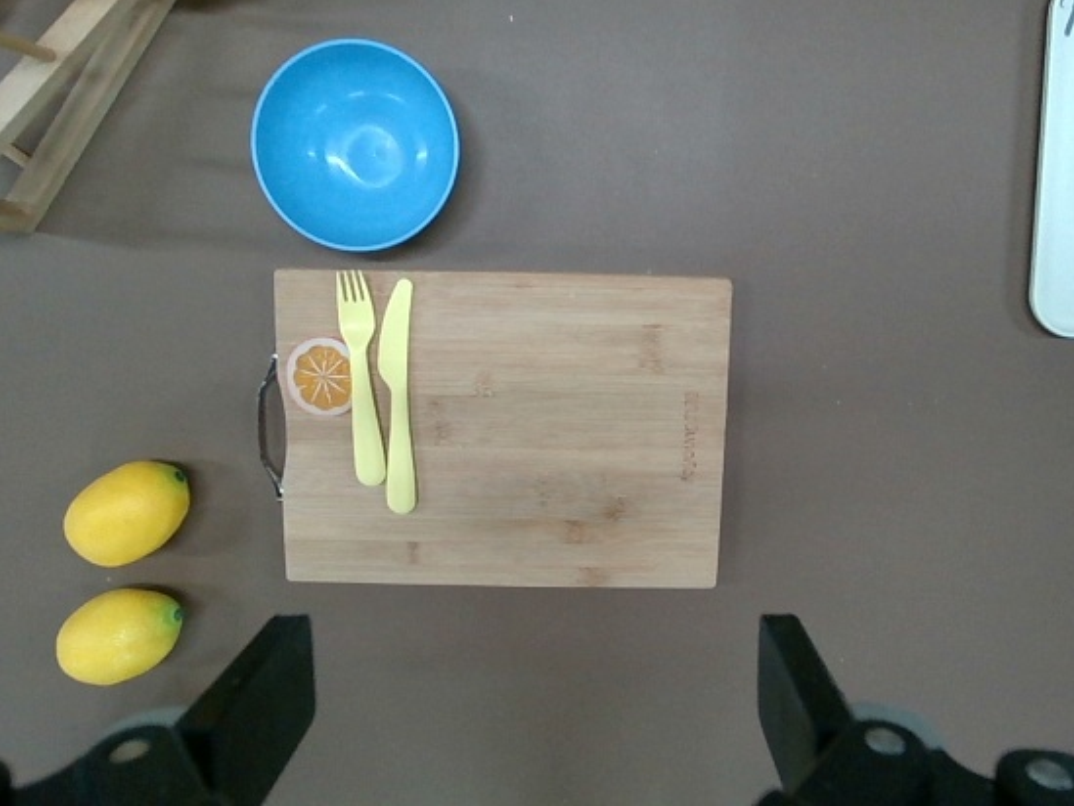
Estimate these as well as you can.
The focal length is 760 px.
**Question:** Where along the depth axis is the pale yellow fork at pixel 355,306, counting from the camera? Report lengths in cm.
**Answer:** around 54.3 centimetres

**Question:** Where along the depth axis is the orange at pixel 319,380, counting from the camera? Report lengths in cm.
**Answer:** around 55.1 centimetres

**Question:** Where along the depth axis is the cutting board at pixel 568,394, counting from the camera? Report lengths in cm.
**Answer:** around 55.9 centimetres

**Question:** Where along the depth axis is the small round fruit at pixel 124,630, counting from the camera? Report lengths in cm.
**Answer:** around 53.7 centimetres

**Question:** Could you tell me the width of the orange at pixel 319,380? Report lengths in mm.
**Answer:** around 48 millimetres

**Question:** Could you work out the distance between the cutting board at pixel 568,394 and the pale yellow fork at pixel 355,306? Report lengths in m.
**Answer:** around 0.166 metres

